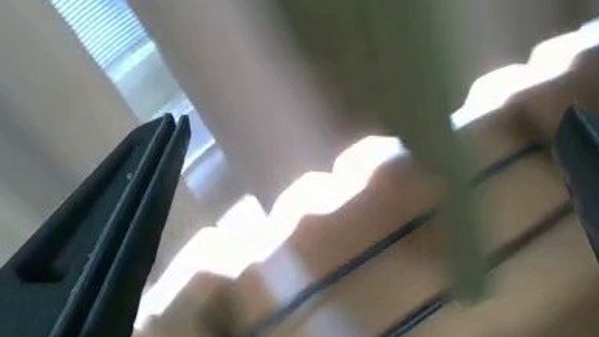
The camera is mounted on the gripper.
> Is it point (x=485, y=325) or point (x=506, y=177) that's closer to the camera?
point (x=485, y=325)
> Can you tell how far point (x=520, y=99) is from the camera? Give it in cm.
approx. 105.2 cm
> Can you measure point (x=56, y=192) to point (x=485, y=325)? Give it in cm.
approx. 69.8 cm
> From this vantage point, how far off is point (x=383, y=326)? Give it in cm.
approx. 86.0 cm
